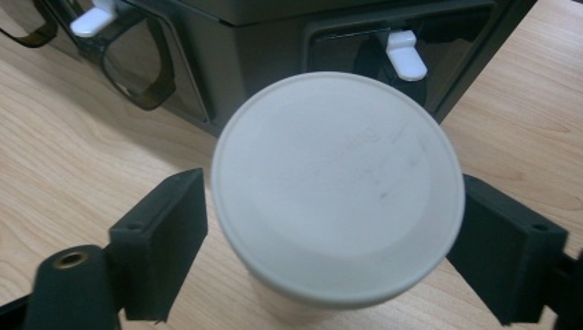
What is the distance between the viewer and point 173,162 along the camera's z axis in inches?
8.30

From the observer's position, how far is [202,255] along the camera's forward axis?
183mm

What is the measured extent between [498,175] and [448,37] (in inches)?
5.16

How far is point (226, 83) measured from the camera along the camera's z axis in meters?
0.14

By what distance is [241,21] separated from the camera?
0.10m

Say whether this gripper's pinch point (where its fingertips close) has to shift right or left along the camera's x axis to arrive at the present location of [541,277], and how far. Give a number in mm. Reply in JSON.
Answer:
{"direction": "right", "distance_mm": 46}

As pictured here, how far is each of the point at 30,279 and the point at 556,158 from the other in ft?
1.19

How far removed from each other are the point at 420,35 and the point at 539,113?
187 mm

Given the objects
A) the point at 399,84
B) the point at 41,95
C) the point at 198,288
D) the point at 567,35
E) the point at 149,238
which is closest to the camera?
the point at 149,238

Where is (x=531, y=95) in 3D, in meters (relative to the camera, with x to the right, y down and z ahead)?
(0.201, -0.059, 0.247)

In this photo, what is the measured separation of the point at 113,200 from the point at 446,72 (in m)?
0.22

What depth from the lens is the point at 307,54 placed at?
0.12 metres

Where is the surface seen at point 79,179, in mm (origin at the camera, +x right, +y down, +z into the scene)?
(-145, 9, 204)

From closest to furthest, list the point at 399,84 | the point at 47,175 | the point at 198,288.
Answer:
the point at 399,84
the point at 198,288
the point at 47,175

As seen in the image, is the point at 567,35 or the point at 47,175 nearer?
the point at 47,175

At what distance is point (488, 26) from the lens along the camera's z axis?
0.446ft

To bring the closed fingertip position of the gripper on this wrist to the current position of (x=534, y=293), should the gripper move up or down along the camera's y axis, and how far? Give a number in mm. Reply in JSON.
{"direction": "down", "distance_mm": 20}

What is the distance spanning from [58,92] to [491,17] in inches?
11.61

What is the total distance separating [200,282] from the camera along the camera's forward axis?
6.93 inches

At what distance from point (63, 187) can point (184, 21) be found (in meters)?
0.16

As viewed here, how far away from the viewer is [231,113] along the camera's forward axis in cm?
16.4

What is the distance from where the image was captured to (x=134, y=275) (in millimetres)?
64

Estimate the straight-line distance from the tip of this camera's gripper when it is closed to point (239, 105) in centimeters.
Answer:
6.5

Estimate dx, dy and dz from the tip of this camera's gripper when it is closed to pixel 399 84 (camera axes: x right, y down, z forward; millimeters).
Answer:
(35, -41, 7)

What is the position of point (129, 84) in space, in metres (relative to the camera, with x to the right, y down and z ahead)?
(-0.085, -0.043, 0.158)

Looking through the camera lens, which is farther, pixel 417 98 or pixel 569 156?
pixel 569 156

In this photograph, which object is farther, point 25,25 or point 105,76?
point 25,25
